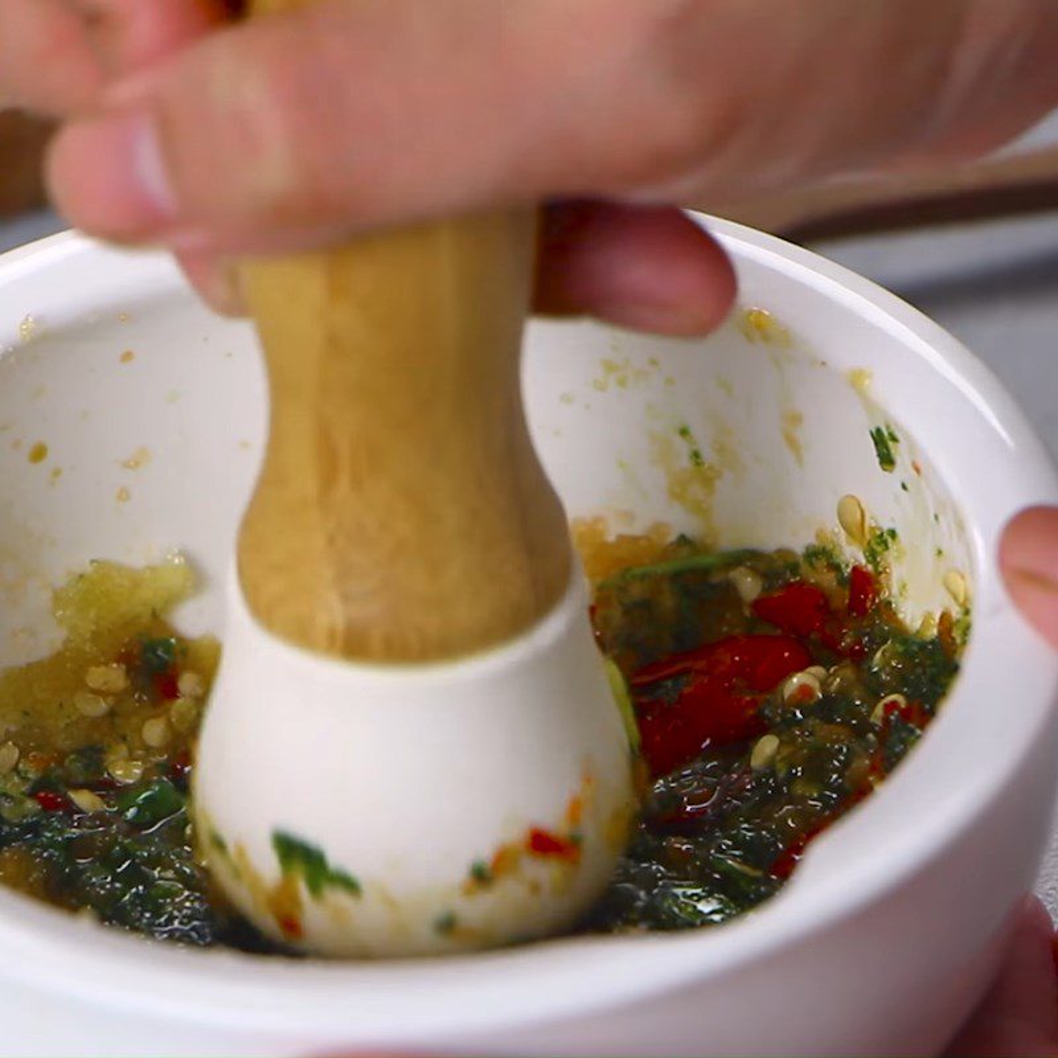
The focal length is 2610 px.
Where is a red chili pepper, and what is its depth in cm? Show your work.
Location: (712, 696)
Opposite edges: (640, 742), (796, 640)
Apparent size = sqrt((796 - 640)^2 + (742 - 640)^2) = 186 px
True size: about 2.3 cm
Depth = focal length * true size / apparent size = 2610 * 2.3 / 186 = 32.3 cm
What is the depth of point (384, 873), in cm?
27.4
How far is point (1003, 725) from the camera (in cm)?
25.9
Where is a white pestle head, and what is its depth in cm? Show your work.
Location: (413, 790)
Opposite edges: (195, 798), (631, 778)
Apparent size = sqrt((631 - 195)^2 + (798 - 778)^2) = 436 px
True size: about 4.6 cm
Depth = focal length * true size / apparent size = 2610 * 4.6 / 436 = 27.5 cm
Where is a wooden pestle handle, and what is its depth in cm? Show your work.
Location: (401, 446)
Opposite edges: (397, 660), (405, 232)
Apparent size = sqrt((405 - 397)^2 + (660 - 232)^2) = 428 px
True size: about 4.3 cm
Depth = focal length * true size / apparent size = 2610 * 4.3 / 428 = 26.2 cm
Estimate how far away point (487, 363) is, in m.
0.256
